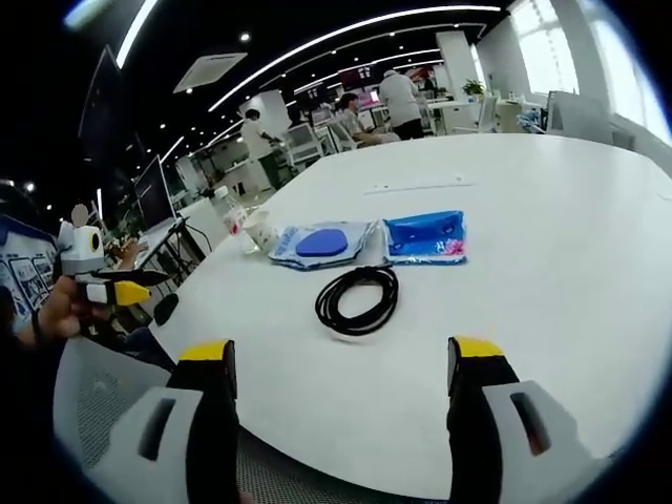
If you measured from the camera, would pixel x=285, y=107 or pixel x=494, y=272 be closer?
pixel x=494, y=272
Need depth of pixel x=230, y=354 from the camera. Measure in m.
0.088
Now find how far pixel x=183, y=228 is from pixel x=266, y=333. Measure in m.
0.734
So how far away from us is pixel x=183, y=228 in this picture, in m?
0.749
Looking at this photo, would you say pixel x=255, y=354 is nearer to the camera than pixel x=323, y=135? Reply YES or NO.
YES
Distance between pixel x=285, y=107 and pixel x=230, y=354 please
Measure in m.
5.740
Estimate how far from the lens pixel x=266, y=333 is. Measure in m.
0.291
